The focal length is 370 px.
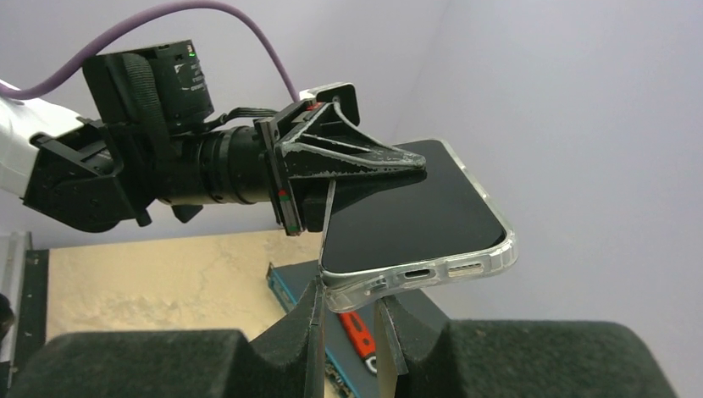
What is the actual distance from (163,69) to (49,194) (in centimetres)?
12.9

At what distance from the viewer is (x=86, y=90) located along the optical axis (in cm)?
56.7

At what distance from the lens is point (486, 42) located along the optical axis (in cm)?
74.0

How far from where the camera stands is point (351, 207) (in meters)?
0.18

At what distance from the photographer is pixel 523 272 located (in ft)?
2.24

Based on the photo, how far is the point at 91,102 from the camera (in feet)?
1.90

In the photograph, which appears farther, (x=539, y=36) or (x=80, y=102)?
(x=539, y=36)

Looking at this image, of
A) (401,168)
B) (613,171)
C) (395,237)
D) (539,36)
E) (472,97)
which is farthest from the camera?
(472,97)

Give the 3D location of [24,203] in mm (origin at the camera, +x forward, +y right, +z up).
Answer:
(273, -240, -3)

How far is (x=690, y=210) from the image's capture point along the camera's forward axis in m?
0.49

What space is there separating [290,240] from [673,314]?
71.6 centimetres

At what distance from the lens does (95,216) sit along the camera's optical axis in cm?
27.5

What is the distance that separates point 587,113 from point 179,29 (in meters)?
0.67

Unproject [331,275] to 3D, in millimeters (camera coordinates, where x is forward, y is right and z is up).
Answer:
(132, -7, -27)

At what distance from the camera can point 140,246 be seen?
0.72 m

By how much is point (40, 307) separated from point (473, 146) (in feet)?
2.64

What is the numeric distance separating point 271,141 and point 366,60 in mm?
645

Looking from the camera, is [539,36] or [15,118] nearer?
[15,118]

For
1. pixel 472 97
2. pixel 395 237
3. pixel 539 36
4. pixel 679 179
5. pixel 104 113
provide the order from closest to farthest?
pixel 395 237 → pixel 104 113 → pixel 679 179 → pixel 539 36 → pixel 472 97

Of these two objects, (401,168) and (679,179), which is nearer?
(401,168)

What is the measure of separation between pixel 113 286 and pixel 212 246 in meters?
0.20

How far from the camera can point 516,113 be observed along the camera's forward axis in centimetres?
69.1

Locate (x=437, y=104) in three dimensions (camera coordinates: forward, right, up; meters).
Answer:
(0.845, 0.198, 0.218)
